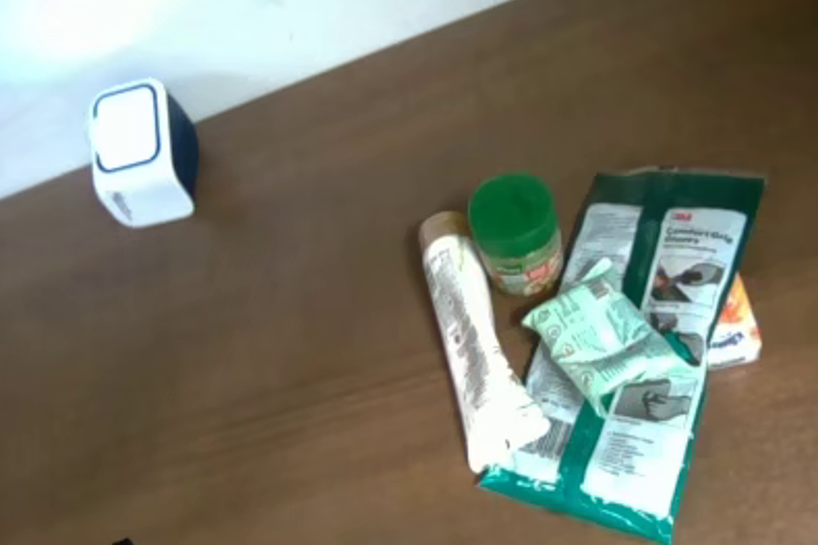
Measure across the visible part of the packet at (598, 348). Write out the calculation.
Real size ≈ 7.2 cm
Edge pixels: (565, 373), (642, 317)
Apparent size = √((642 − 565)² + (373 − 317)²) = 95 px
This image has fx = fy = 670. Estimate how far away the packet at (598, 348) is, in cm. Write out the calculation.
Distance from the camera = focal length × real size ÷ apparent size = 670 × 7.2 ÷ 95 = 50.8 cm
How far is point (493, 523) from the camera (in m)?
0.491
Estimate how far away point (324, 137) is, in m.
0.716
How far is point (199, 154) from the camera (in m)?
0.751
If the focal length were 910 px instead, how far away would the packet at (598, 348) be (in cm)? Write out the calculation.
Distance from the camera = focal length × real size ÷ apparent size = 910 × 7.2 ÷ 95 = 69.0 cm
